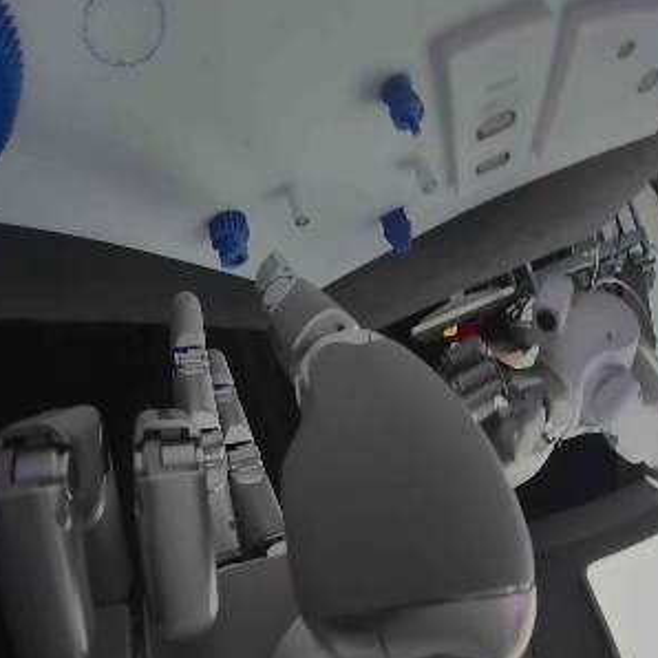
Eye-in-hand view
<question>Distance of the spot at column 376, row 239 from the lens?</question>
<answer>~0.248 m</answer>
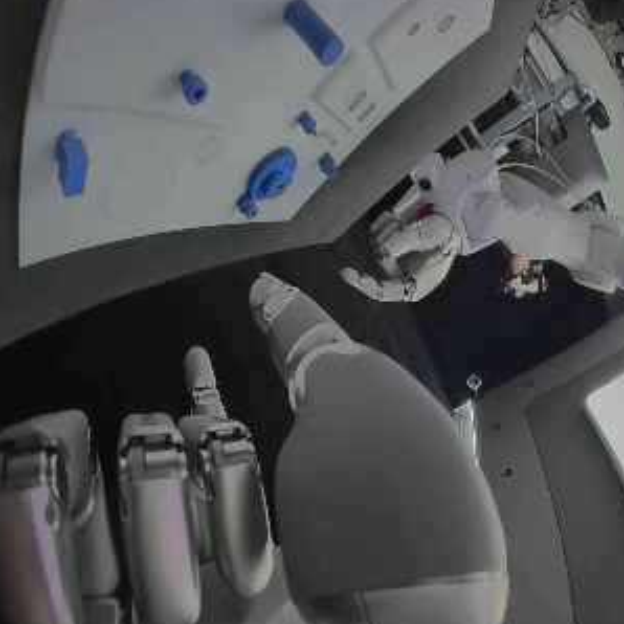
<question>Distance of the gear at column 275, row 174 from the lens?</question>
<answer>~0.293 m</answer>
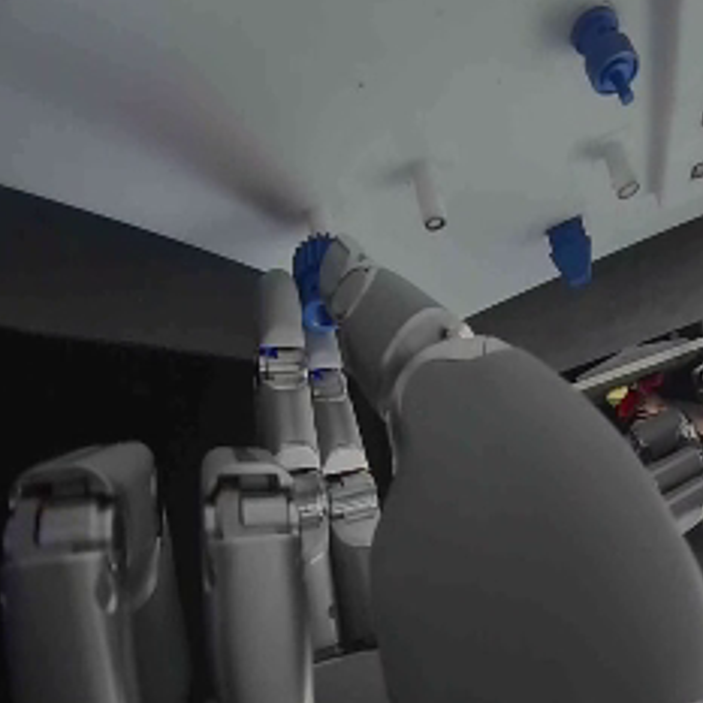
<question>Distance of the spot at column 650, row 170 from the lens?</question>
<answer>~0.142 m</answer>
